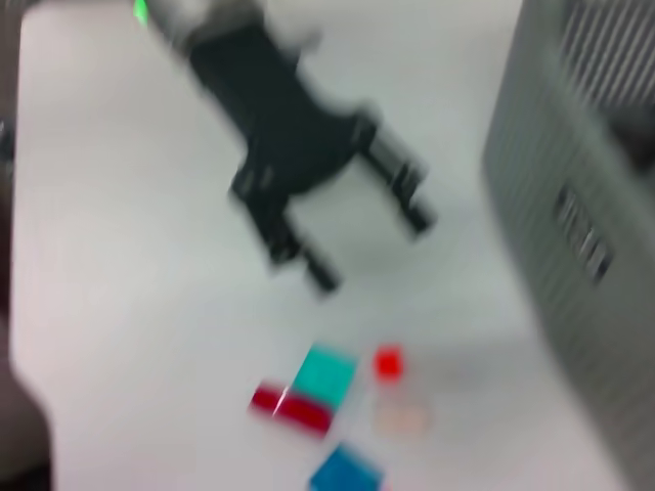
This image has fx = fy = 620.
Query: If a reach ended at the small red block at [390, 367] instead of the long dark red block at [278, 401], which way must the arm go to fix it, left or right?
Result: Left
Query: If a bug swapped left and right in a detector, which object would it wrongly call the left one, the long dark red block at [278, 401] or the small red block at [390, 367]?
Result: The small red block
